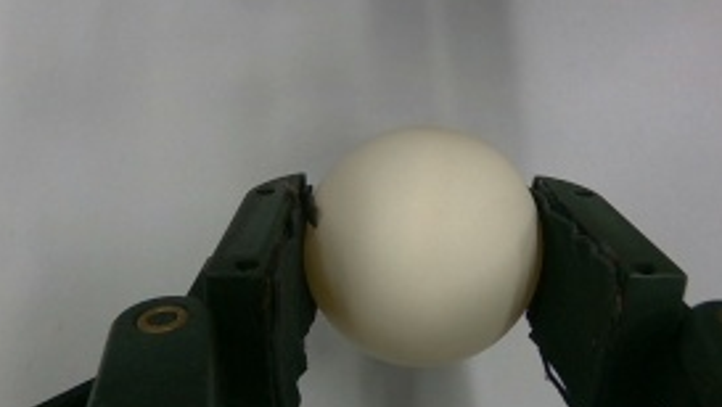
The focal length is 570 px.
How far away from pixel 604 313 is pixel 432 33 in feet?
0.357

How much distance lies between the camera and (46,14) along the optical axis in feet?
0.512

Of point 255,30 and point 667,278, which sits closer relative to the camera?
point 667,278

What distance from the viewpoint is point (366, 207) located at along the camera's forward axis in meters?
0.076

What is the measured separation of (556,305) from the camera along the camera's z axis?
0.267 feet

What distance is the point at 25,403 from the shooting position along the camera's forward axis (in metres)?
0.131

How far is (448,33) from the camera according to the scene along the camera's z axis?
158 mm

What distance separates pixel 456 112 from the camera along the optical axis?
15.2cm

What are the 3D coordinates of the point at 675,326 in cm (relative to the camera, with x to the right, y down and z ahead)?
(3.7, 1.4, 6.6)

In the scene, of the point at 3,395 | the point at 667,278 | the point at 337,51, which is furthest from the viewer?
the point at 337,51

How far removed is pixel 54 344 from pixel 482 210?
11.1 cm

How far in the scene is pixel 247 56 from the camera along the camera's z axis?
6.09 inches

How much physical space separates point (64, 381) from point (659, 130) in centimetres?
16.2

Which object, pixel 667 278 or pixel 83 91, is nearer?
pixel 667 278

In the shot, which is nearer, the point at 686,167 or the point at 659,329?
the point at 659,329

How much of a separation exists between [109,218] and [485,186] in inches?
4.02

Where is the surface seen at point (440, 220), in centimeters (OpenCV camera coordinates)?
(1.0, 0.2, 7.4)

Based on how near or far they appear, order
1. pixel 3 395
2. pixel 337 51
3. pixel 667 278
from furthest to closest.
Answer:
pixel 337 51, pixel 3 395, pixel 667 278

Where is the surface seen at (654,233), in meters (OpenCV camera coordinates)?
(0.075, 0.008, 0.145)

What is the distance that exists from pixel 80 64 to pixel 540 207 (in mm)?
128

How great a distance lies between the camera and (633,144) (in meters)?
0.152

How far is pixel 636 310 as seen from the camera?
65 mm

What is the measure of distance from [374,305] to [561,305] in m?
0.027
